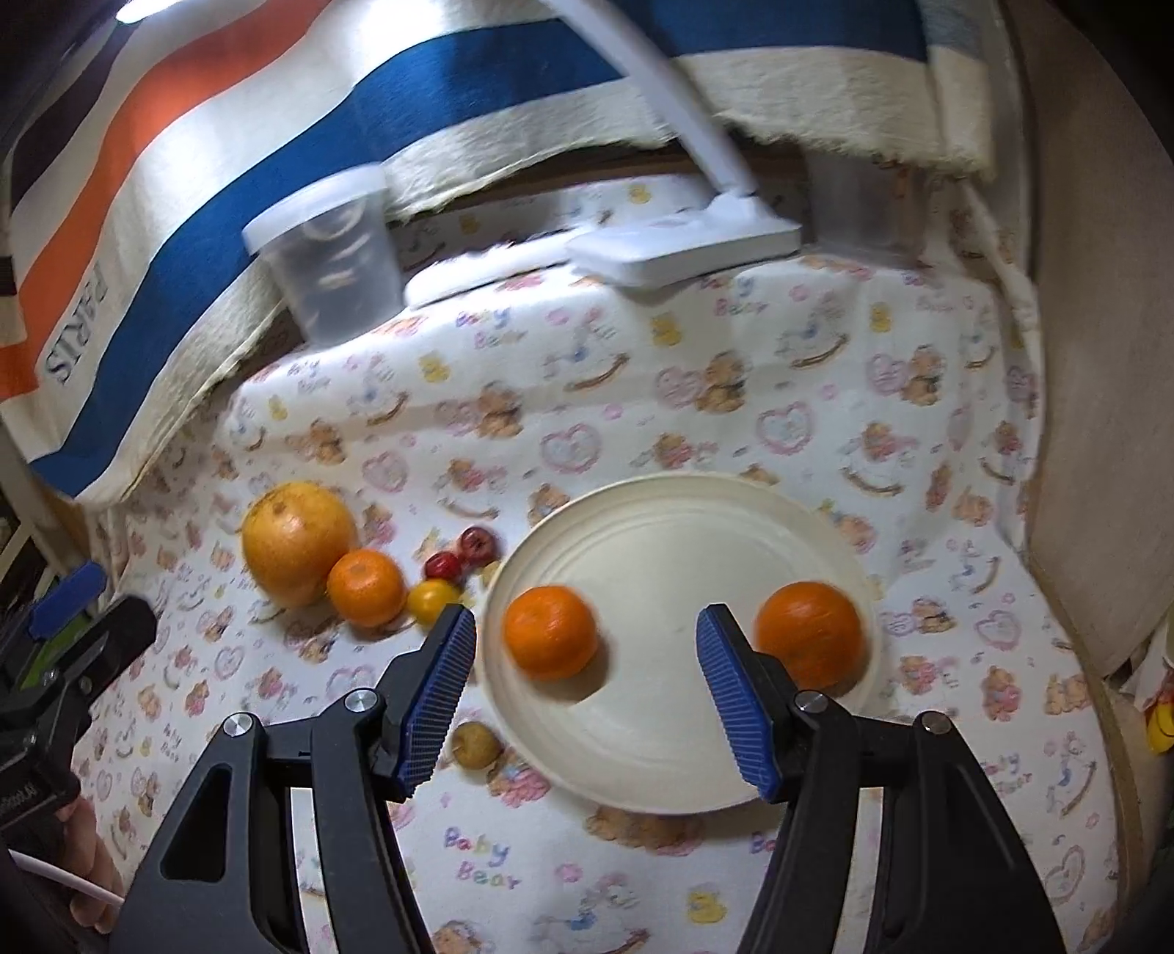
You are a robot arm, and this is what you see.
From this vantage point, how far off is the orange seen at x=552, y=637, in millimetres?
190 mm
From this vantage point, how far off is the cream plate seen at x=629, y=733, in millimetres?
181 mm
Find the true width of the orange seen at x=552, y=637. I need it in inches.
1.6 in
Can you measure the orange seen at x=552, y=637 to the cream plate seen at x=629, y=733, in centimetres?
5.7 cm
